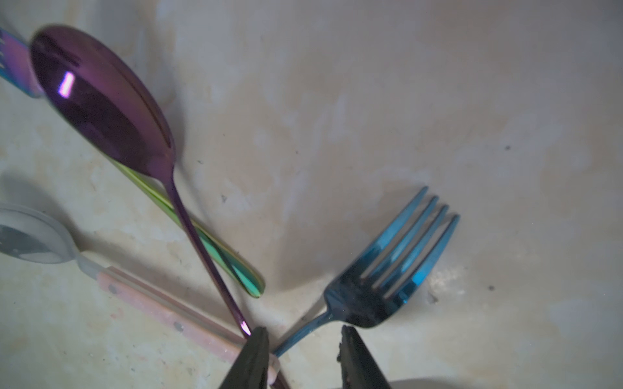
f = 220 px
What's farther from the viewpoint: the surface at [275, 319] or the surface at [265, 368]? the surface at [275, 319]
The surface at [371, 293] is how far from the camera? about 88 millimetres
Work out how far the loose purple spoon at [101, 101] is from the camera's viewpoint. about 79 millimetres
